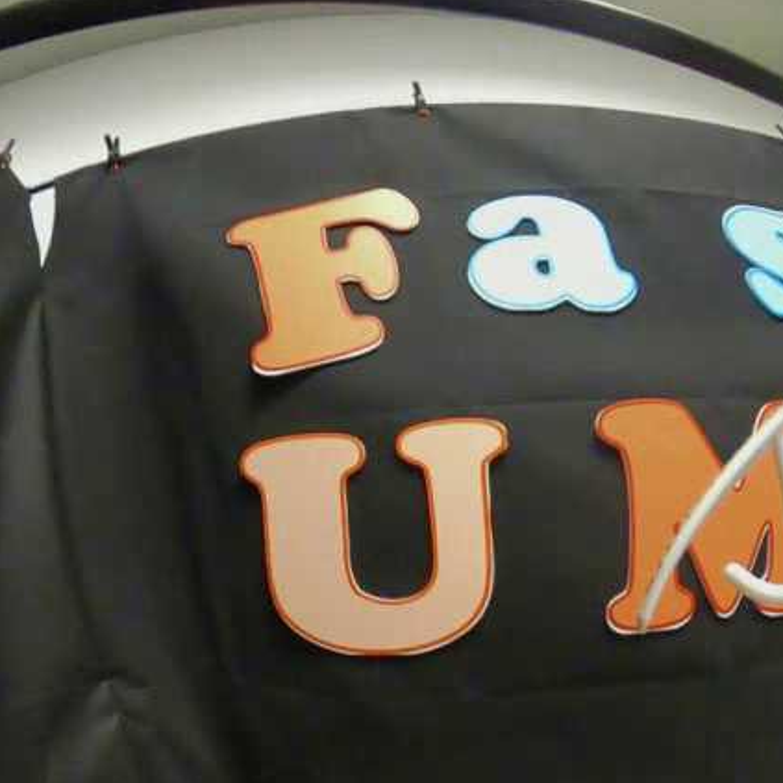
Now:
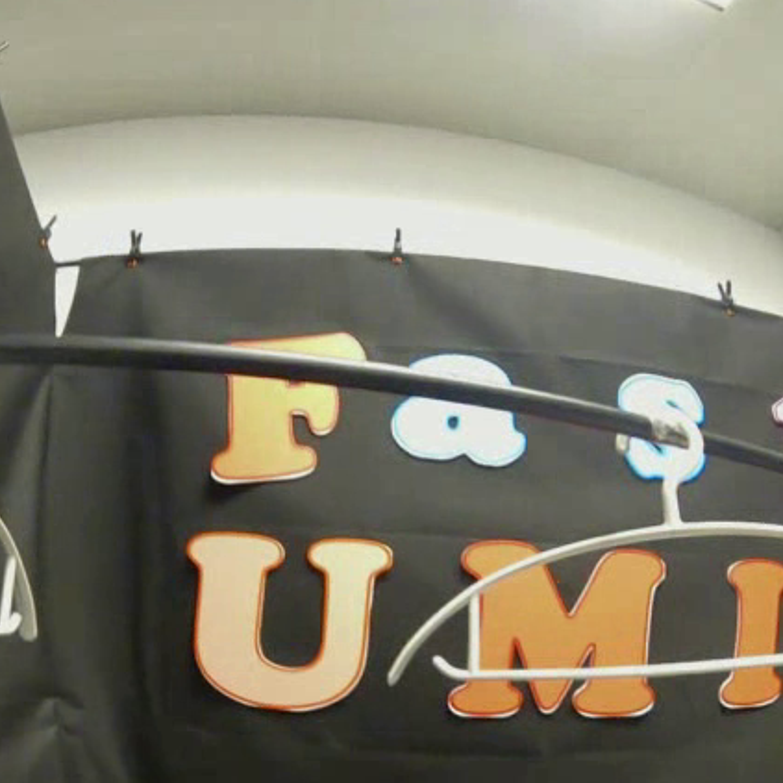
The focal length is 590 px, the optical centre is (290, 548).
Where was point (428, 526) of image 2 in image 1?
[543, 393]
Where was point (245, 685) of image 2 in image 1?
[343, 629]
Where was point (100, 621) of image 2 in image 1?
[152, 574]
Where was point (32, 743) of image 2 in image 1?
[91, 740]
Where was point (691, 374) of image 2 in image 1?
out of view
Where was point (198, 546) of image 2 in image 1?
[254, 461]
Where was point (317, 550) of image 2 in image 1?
[407, 440]
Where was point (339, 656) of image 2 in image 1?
[459, 573]
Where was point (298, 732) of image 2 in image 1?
[419, 680]
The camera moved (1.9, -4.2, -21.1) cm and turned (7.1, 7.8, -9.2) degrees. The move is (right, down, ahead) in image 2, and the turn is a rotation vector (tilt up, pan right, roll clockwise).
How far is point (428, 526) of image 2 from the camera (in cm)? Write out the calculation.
Match in image 1: (543, 393)
Lens distortion: too large to triangulate
Estimated depth ≈ 89.5 cm
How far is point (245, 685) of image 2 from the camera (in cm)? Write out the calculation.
Match in image 1: (343, 629)
Lens distortion: too large to triangulate
Estimated depth ≈ 89.2 cm
